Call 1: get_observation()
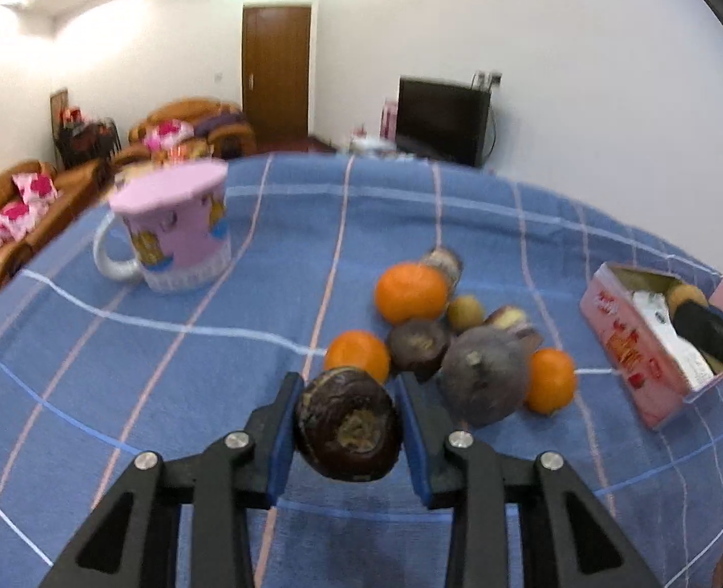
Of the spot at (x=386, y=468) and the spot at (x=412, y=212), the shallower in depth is the spot at (x=386, y=468).
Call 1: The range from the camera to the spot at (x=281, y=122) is 365.4 cm.
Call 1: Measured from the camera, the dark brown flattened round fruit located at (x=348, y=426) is 9.1 cm away.
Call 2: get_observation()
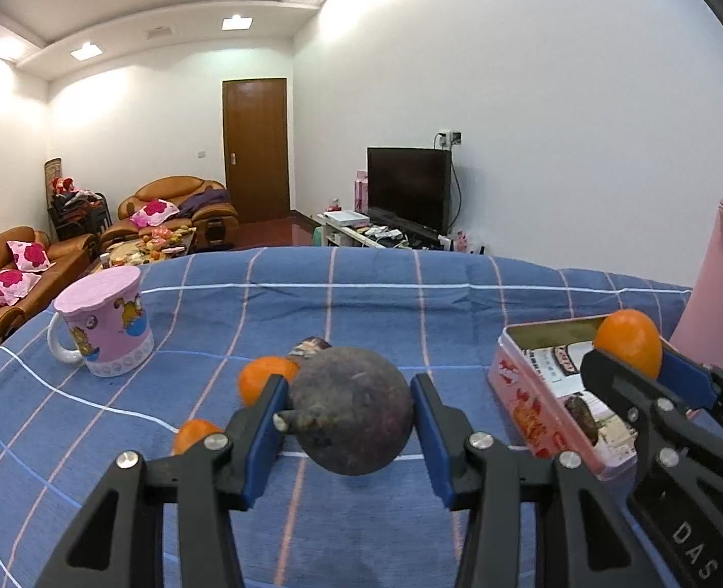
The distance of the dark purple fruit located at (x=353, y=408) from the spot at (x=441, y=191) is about 155.0 cm.
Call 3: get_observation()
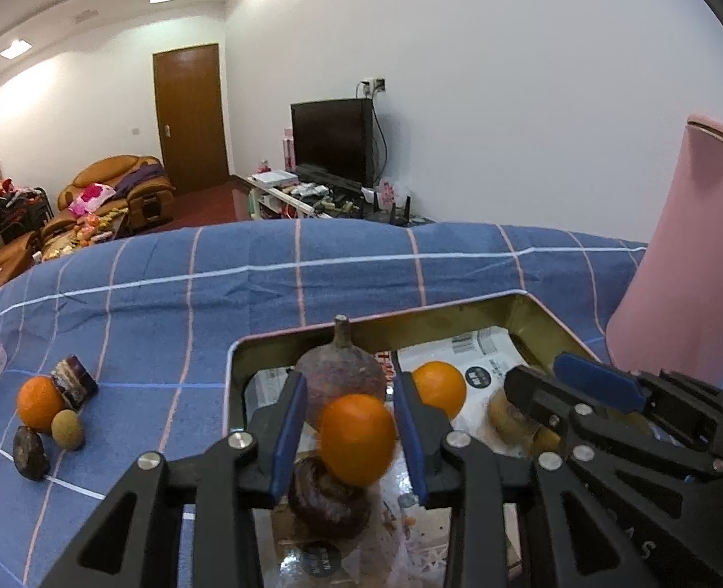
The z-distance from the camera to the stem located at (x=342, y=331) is 15.2 cm.
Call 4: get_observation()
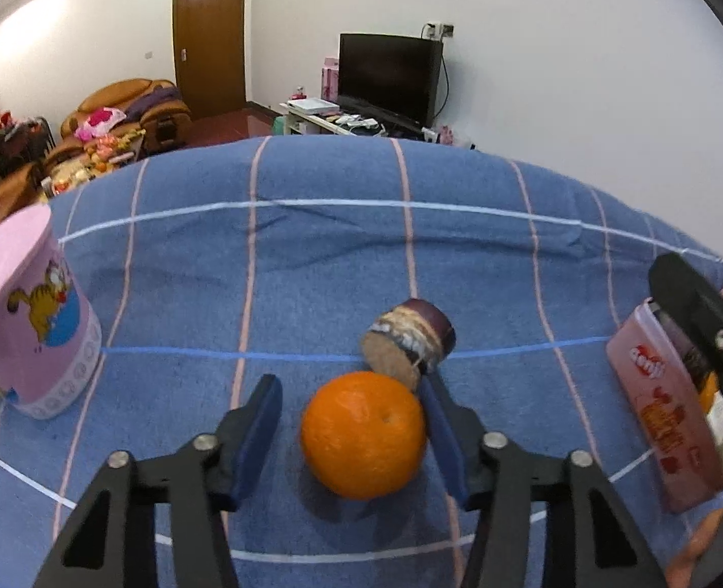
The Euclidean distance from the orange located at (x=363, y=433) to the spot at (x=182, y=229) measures 15.7 cm.
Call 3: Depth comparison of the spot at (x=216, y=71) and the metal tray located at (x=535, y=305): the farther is the spot at (x=216, y=71).
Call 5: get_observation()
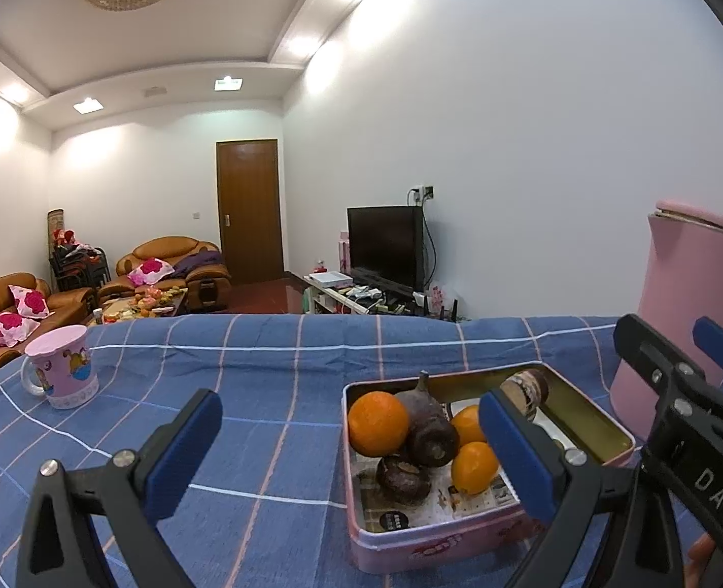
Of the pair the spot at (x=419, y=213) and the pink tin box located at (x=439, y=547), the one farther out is the spot at (x=419, y=213).
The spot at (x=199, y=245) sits 349.7 cm from the camera.
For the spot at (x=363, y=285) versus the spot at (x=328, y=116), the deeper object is the spot at (x=328, y=116).
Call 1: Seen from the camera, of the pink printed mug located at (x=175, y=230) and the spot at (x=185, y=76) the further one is the spot at (x=185, y=76).
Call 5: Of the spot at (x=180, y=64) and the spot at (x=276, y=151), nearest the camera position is the spot at (x=180, y=64).
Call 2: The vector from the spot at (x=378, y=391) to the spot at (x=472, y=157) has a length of 161.3 cm.
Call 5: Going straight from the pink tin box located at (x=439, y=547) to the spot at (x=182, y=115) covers 483.4 cm.
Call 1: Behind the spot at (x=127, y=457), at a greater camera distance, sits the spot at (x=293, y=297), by 11.3 cm.
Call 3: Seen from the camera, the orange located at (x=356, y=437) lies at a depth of 9.9 cm.
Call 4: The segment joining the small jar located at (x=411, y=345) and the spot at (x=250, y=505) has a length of 9.1 cm.
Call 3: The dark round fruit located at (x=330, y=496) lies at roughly 10.8 cm from the camera.
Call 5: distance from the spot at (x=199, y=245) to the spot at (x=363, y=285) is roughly 254.9 cm
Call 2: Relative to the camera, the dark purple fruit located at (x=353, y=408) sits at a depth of 9.3 cm.
